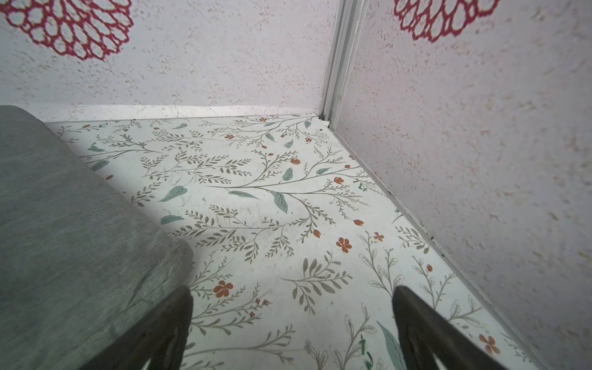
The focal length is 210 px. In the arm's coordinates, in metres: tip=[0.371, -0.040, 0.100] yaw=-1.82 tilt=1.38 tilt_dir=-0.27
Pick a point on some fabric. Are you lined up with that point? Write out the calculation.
Fabric: at (91, 265)
Where the gripper would land if lowered vertically: (284, 363)
Offset right in the picture ≈ -0.140 m
Offset up in the picture ≈ 0.037 m
Picture right, in the arm's axes = (cos(yaw), sin(yaw)) = (cos(-1.82), sin(-1.82)) = (-0.247, -0.969)
Picture up, in the arm's axes = (-sin(yaw), cos(yaw)) = (0.969, -0.247)
Move = offset right × picture right + offset up × picture up = -0.140 × (-0.247, -0.969) + 0.037 × (0.969, -0.247) = (0.070, 0.127) m
New position = tip + move = (0.371, -0.040) + (0.070, 0.127) = (0.441, 0.087) m
Length of the move = √(0.070² + 0.127²) = 0.145 m
Lined up (within 0.02 m)? 0.145 ≥ 0.02, so no
